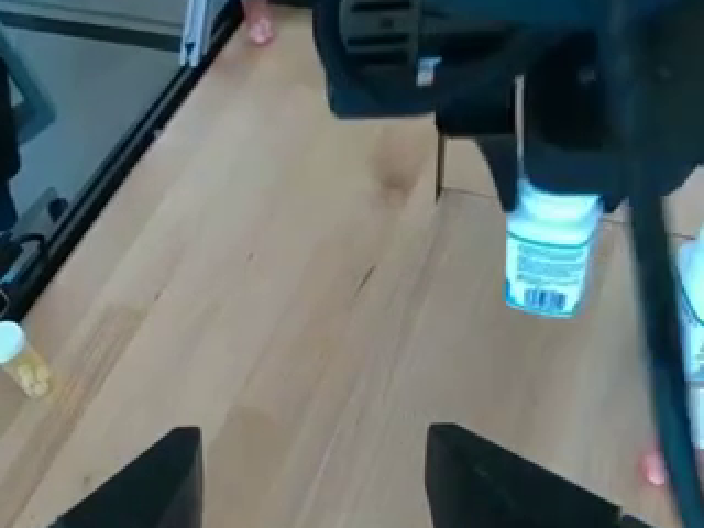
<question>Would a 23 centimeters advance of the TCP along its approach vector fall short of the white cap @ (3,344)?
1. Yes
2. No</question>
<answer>1. Yes</answer>
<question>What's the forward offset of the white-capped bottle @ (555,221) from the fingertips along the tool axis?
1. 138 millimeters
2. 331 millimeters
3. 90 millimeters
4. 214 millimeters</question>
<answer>4. 214 millimeters</answer>
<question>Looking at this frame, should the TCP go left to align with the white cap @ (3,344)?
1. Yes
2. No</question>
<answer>1. Yes</answer>
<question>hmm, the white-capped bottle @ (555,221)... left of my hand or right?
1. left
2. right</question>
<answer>2. right</answer>
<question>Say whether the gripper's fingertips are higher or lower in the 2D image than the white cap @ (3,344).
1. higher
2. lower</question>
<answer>2. lower</answer>
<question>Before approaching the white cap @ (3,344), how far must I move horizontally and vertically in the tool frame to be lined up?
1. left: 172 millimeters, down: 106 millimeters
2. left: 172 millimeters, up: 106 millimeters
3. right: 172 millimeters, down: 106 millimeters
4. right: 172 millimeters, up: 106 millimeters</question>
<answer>1. left: 172 millimeters, down: 106 millimeters</answer>
